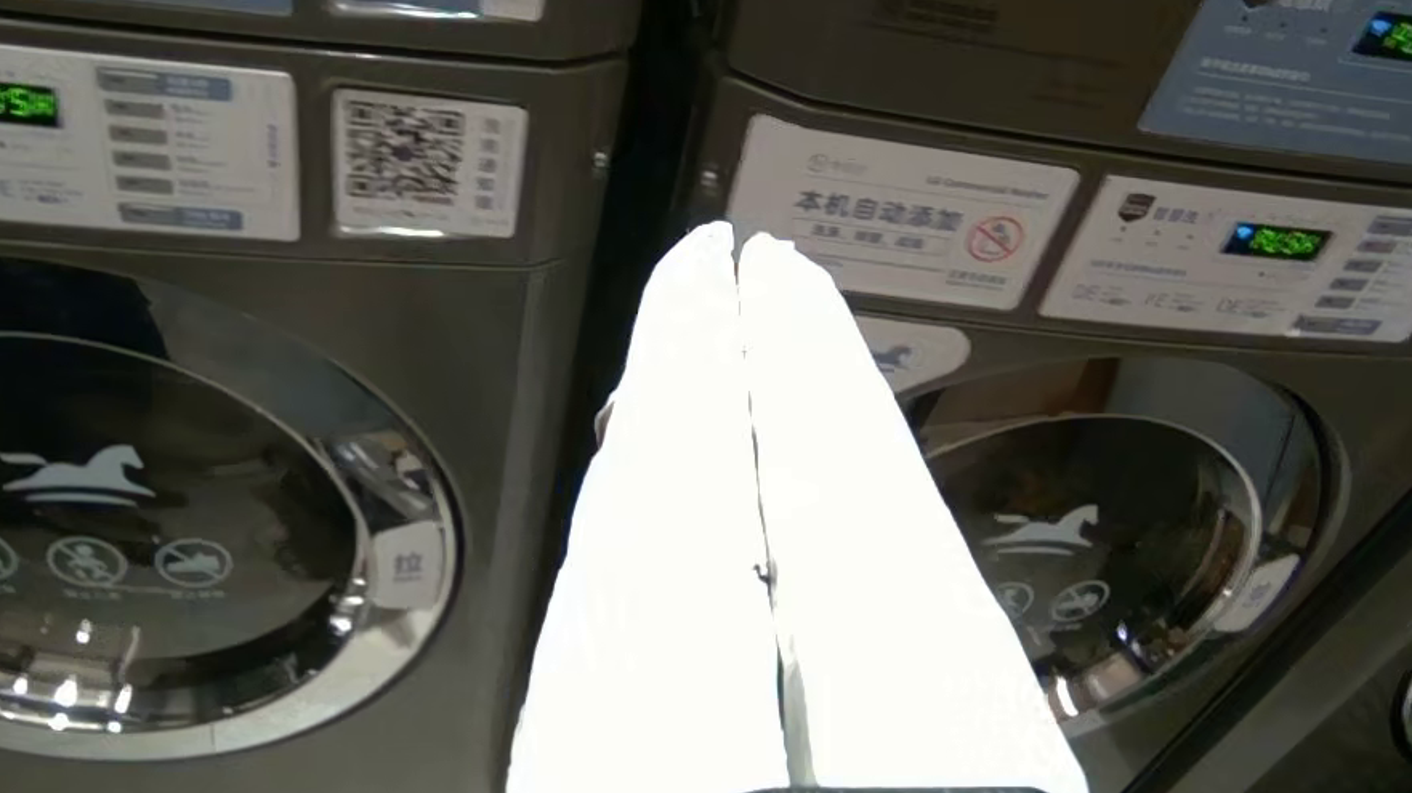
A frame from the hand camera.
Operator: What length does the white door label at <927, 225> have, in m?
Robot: approx. 0.193 meters
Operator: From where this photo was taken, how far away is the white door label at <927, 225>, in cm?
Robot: approx. 61.7 centimeters
